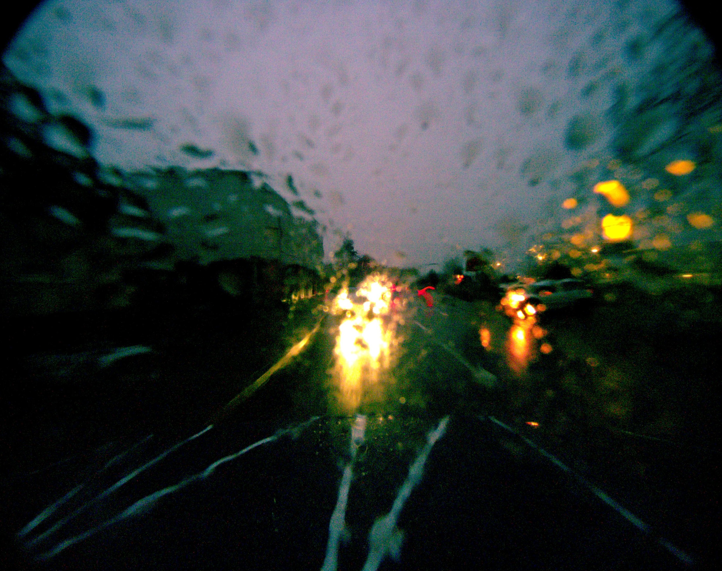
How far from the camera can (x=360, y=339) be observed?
43.1 feet

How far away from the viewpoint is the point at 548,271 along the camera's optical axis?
22128 millimetres

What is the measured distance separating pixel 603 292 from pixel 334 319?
1932 centimetres

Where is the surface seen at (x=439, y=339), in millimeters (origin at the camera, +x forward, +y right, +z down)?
(7934, 2422, 1583)

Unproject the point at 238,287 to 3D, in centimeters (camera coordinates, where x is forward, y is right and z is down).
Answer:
(1917, -941, -3)

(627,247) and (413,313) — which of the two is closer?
(627,247)

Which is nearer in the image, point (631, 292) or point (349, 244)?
point (631, 292)

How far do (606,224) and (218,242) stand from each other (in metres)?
24.7

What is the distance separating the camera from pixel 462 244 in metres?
20.1

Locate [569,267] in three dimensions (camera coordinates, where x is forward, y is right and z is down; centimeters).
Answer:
(1889, 1545, -152)

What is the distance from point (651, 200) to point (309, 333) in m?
9.89

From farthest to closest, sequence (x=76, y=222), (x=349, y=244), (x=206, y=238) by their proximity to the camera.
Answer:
(x=349, y=244) → (x=206, y=238) → (x=76, y=222)

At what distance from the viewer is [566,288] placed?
478 inches

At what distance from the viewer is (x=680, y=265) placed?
121 ft

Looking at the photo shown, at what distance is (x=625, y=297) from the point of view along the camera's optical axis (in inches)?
624

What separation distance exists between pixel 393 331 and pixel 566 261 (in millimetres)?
20136

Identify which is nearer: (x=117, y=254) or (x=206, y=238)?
(x=117, y=254)

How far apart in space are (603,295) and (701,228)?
40.2 feet

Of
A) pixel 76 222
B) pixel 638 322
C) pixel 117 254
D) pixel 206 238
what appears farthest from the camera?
pixel 206 238

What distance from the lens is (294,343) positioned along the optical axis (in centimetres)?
711

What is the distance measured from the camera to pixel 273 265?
783 inches

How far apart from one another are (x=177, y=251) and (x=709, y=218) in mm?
22299

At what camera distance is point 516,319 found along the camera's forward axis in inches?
480
